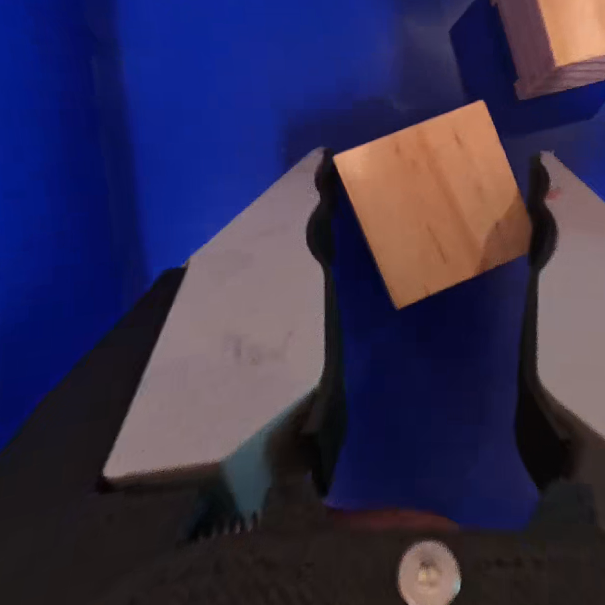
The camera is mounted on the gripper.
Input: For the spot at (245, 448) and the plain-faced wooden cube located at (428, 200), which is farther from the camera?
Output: the plain-faced wooden cube located at (428, 200)
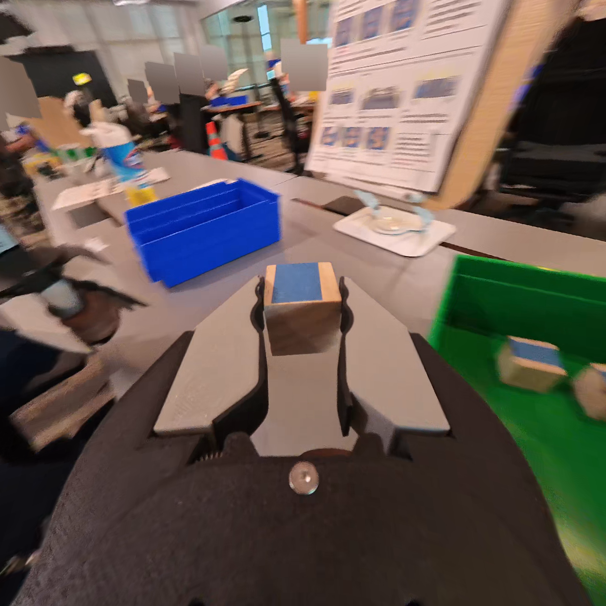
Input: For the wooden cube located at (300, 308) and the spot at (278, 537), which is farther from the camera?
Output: the wooden cube located at (300, 308)
